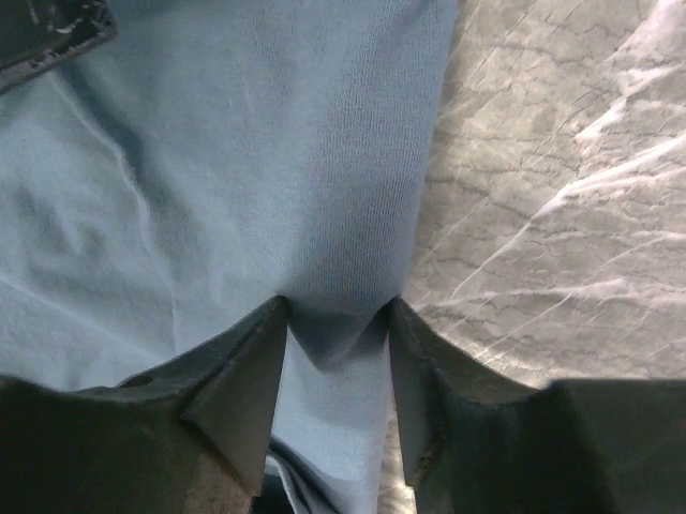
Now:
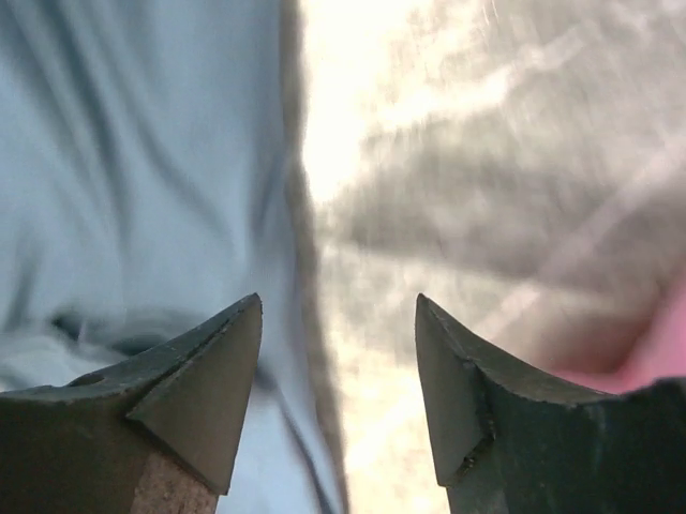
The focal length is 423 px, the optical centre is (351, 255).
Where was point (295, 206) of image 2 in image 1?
hidden
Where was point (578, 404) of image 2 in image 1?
on the gripper
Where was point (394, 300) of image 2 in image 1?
hidden
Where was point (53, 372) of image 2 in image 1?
hidden
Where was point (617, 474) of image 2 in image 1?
on the gripper
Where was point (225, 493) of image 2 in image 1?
on the gripper
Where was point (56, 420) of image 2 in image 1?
on the gripper
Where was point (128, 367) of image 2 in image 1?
on the gripper
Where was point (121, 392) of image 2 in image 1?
on the gripper
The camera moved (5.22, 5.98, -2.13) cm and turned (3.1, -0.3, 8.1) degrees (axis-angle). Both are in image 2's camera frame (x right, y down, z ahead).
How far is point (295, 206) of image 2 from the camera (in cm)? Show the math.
Same point in image 1: hidden, so can't triangulate
Depth ≈ 17.7 cm
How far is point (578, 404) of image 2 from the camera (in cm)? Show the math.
Same point in image 1: it moves with the camera, so can't triangulate
Depth ≈ 4.2 cm
